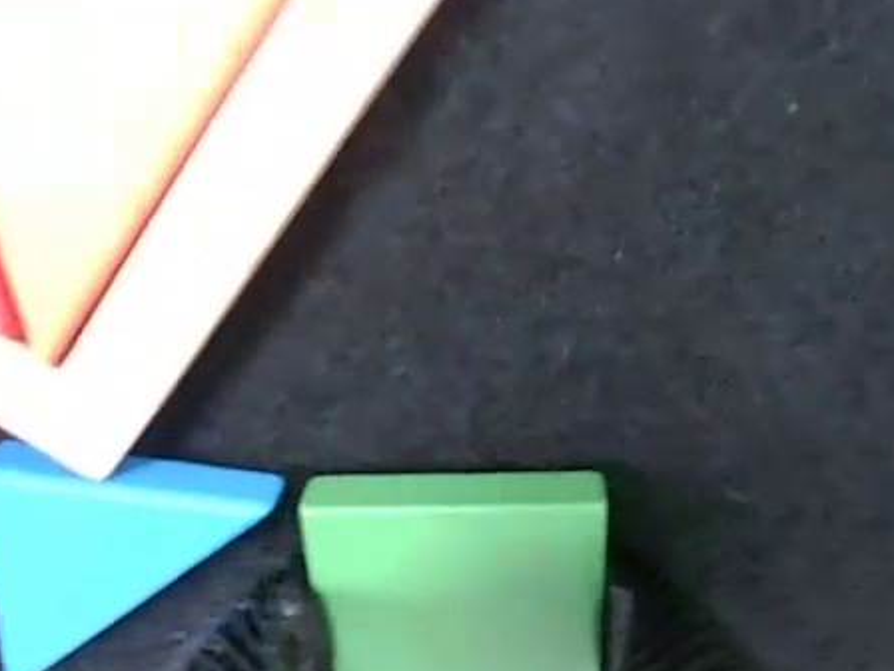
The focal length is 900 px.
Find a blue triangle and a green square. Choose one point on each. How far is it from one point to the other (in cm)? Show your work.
Blue triangle: pixel (86, 550), depth ≈ 10.8 cm
Green square: pixel (451, 562), depth ≈ 10.7 cm
Gap in the image plane ≈ 4.3 cm
Depth gap = 10.8 - 10.7 = 0.1 cm
Straight-line distance = √(gap in the image plane² + depth gap²) = √(4.3² + 0.1²) = 4.3 cm
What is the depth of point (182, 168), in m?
0.086
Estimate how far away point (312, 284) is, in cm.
9.8
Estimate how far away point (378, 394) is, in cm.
10.4
